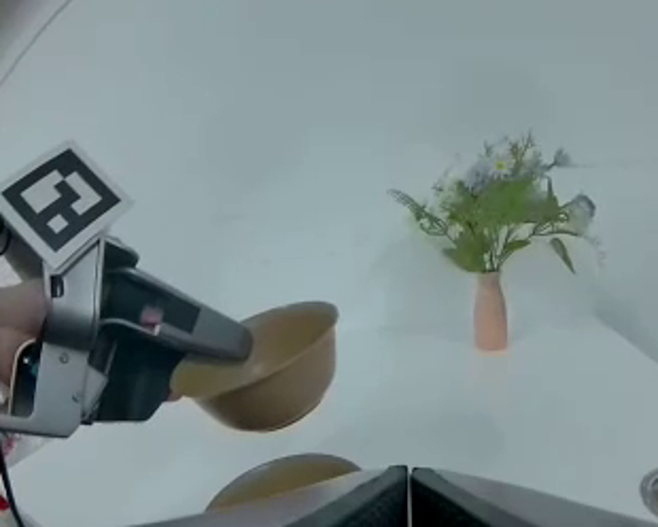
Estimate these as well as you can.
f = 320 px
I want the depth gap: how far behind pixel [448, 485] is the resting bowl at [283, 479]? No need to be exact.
around 12 cm
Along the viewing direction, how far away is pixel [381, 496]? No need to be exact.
around 8 cm
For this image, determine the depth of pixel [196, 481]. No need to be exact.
around 29 cm
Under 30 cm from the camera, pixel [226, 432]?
nope
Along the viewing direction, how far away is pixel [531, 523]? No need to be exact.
around 5 cm
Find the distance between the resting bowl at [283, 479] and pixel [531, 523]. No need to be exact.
around 19 cm
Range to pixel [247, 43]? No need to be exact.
around 75 cm
